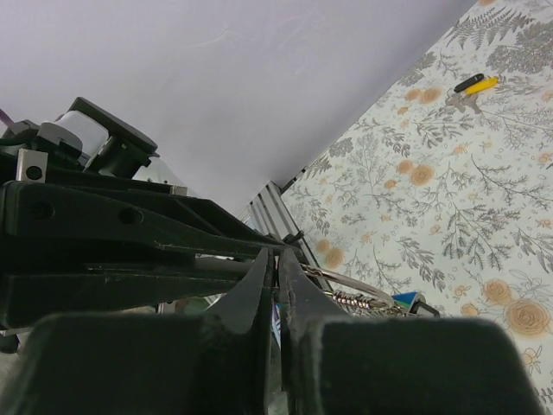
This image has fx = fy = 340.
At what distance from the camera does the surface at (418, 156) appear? 58.1 cm
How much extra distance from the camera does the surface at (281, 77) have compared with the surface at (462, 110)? 15.6 cm
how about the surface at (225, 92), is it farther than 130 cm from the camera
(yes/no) no
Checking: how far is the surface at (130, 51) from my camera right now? 61.8 cm
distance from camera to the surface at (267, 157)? 82.2 cm
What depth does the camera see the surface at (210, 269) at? 16.1 cm
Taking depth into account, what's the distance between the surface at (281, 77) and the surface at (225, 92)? 12.4 cm
